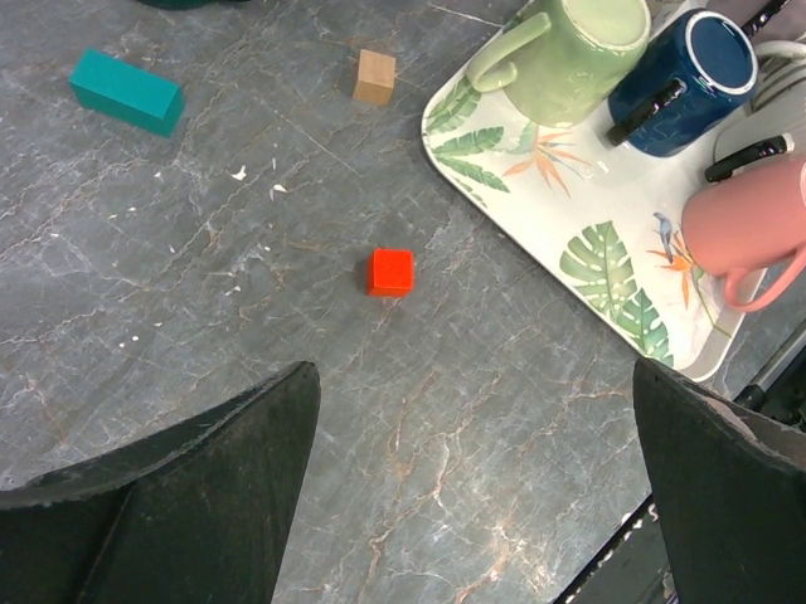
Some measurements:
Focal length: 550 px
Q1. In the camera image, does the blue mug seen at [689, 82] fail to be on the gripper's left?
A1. Yes

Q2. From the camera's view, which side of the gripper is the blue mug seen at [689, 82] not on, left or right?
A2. Left

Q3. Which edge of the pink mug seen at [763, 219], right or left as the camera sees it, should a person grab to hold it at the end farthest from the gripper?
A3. Right

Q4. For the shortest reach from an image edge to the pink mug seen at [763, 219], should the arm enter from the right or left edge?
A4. Right

